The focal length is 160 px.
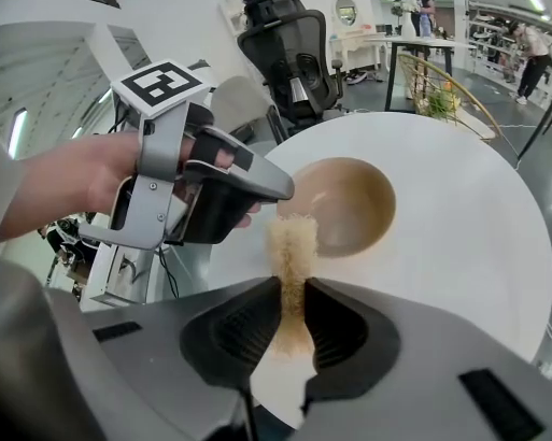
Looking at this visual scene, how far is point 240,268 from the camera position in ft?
0.699

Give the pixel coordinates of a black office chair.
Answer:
(292, 41)

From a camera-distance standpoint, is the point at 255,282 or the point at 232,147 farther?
the point at 232,147

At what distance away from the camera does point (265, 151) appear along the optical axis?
0.774 meters

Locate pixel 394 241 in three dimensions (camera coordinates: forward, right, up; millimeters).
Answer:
(155, 132, -27)

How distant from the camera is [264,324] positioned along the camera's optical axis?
0.322ft

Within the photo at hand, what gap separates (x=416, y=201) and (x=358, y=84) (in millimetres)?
2860

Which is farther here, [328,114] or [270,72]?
[328,114]

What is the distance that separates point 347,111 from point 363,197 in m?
1.851

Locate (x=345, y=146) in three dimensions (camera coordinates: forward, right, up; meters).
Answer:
(0.246, 0.121, 0.127)

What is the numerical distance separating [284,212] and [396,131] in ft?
0.833

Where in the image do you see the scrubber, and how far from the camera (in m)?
(295, 252), 0.107 m

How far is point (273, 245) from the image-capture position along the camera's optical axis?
0.368ft

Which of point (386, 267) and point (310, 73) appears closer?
point (386, 267)

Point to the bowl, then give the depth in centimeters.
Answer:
[351, 205], 17.2 centimeters

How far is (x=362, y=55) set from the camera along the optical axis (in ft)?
5.836

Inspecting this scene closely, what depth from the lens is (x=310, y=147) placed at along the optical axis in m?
0.278

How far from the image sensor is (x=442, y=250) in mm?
125

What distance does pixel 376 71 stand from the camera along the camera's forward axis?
1.872 metres

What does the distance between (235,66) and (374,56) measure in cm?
267.6
